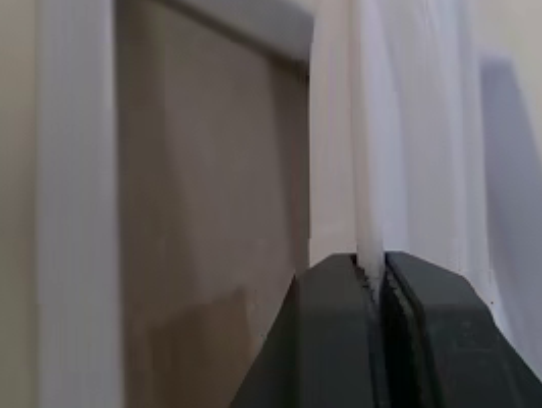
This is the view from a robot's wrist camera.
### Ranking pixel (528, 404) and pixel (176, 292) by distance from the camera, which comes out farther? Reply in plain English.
It would be pixel (176, 292).

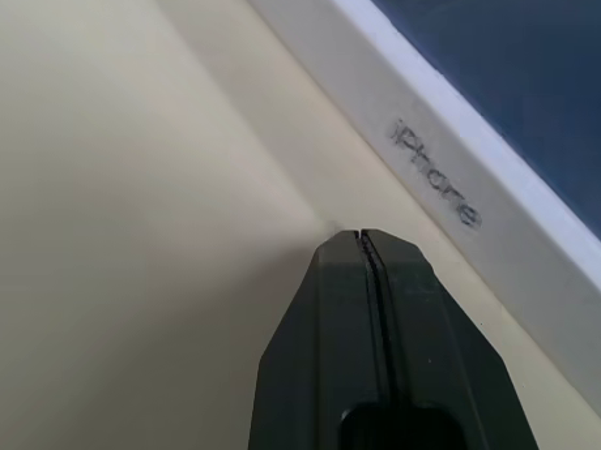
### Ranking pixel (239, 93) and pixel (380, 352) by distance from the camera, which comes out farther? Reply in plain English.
It would be pixel (239, 93).

